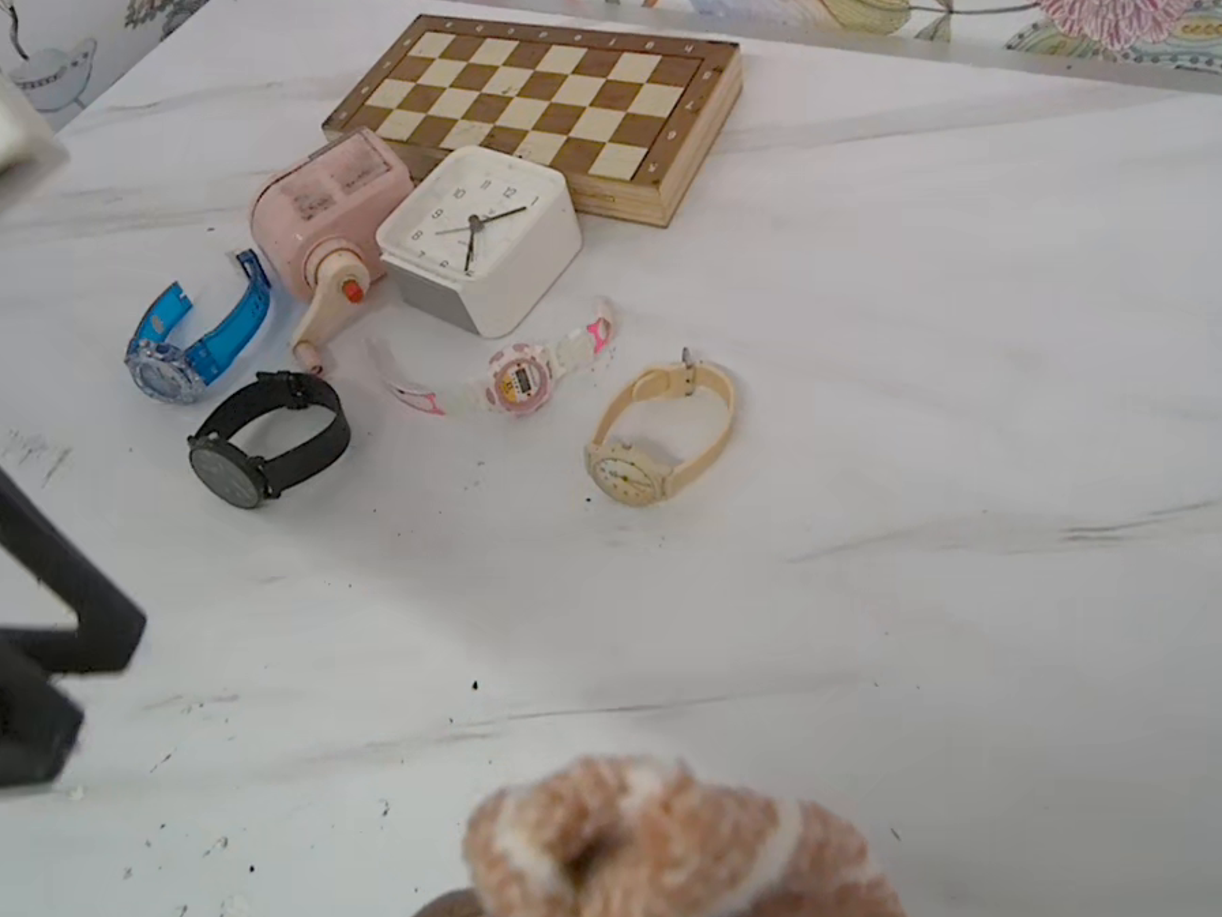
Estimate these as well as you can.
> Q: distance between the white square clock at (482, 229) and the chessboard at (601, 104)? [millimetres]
Roughly 114 mm.
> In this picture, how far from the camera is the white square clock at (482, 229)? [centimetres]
About 48.2 cm from the camera.
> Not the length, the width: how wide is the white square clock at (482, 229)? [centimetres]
Roughly 9.3 cm.
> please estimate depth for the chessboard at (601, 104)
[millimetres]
Estimated at 536 mm.
